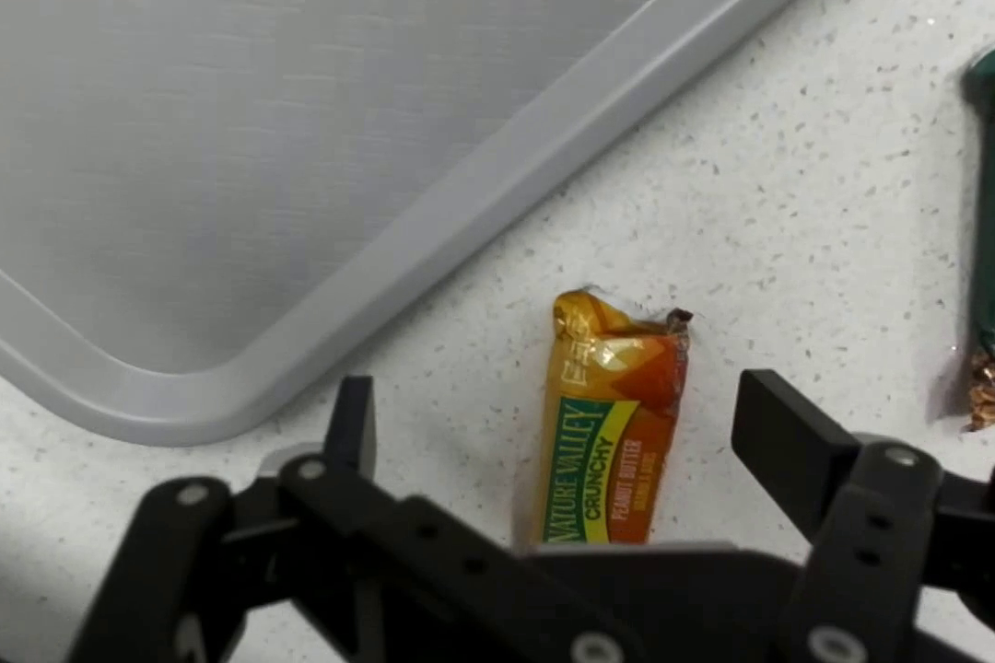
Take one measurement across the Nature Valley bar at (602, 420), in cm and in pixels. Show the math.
Actual size ≈ 4.2 cm
Opposite edges: (543, 414), (674, 429)
Size in pixels = √((674 - 543)² + (429 - 414)²) = 132 px
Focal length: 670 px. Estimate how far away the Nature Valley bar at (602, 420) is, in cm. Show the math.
Distance = focal length × actual size / size in pixels = 670 × 4.2 / 132 = 21.3 cm
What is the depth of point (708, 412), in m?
0.244
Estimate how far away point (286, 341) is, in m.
0.221
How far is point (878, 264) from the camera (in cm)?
21.9
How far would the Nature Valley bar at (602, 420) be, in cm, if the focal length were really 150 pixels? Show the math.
Distance = focal length × actual size / size in pixels = 150 × 4.2 / 132 = 4.8 cm
